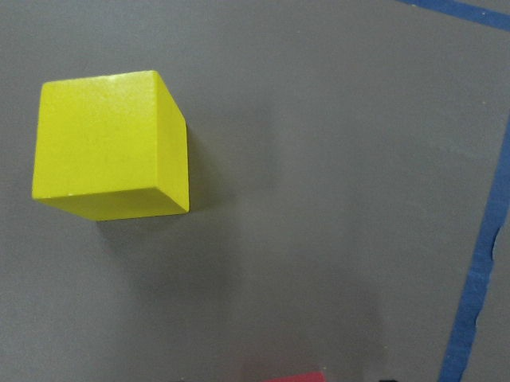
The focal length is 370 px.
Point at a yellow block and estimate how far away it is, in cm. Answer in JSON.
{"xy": [112, 146], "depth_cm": 14.2}
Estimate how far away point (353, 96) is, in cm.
19.6
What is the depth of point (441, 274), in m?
0.17
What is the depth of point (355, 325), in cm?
17.0
